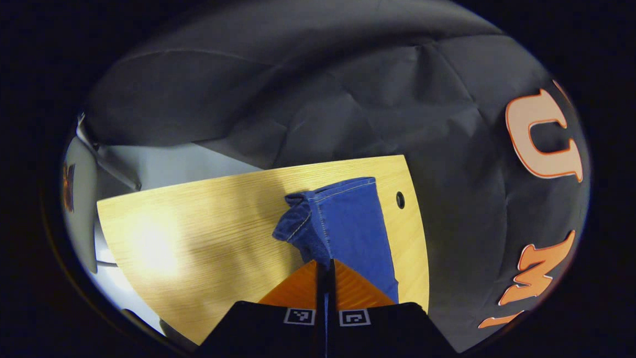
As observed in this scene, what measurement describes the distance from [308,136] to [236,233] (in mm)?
595

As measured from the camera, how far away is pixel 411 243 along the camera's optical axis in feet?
1.66

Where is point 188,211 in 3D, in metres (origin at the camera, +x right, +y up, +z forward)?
(-0.164, -0.044, 0.174)

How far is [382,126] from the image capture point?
1.883 feet

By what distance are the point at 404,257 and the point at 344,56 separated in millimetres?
716

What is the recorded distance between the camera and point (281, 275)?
0.723 ft

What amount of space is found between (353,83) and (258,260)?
1.990 feet

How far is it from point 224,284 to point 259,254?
74mm

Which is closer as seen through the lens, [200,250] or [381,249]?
[200,250]

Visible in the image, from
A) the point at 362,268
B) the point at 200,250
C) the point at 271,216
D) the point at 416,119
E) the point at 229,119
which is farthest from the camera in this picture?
the point at 229,119

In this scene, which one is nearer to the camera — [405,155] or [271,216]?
[271,216]

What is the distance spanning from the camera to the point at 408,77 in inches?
16.09

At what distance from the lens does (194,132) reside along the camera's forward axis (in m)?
0.60

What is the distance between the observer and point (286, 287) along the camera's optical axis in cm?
9.0

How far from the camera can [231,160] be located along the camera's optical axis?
975mm

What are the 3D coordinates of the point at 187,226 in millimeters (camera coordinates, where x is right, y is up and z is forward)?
(-163, -63, 167)

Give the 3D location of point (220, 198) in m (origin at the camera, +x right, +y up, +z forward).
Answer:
(-0.130, -0.027, 0.207)

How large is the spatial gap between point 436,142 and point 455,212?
0.28 meters

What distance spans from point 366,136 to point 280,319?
66.4 cm

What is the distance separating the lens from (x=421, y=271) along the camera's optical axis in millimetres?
525

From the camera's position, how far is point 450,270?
1.519 ft

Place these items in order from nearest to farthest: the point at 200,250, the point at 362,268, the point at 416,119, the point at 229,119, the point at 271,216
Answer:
the point at 200,250 → the point at 271,216 → the point at 362,268 → the point at 416,119 → the point at 229,119

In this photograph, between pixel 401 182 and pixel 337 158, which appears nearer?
pixel 401 182
